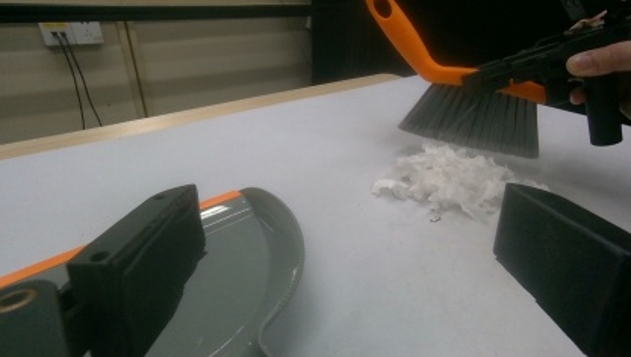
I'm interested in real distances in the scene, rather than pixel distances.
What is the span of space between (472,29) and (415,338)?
1.059m

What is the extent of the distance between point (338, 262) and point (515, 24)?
0.975 metres

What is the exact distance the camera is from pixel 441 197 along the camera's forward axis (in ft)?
0.992

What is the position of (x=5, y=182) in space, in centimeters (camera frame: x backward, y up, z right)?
(-28.8, -0.3, -27.3)

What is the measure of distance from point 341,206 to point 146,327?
0.745ft

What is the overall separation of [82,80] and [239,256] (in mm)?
1293

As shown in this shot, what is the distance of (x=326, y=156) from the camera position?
36.1cm

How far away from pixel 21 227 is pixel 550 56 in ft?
1.435

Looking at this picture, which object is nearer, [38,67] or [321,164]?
[321,164]

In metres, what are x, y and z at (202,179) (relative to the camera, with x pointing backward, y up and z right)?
(-0.311, -0.001, -0.107)

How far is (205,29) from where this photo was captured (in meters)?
1.414

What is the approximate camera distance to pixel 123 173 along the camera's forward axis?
312 mm

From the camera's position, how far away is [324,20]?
149.7 centimetres

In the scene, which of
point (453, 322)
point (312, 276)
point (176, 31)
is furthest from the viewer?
point (176, 31)

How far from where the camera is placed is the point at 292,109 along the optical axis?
1.573 feet

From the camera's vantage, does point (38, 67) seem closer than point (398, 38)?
No

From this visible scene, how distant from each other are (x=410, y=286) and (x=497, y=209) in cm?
13.3

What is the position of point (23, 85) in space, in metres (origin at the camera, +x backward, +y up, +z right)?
(-1.072, 0.305, -0.958)

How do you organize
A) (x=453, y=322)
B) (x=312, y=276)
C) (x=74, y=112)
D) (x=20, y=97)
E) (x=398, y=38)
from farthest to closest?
(x=74, y=112), (x=20, y=97), (x=398, y=38), (x=312, y=276), (x=453, y=322)

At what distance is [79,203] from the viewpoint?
0.886 feet

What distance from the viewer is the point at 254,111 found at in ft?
1.533

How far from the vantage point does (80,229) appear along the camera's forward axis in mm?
244

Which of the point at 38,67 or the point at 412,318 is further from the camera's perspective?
the point at 38,67
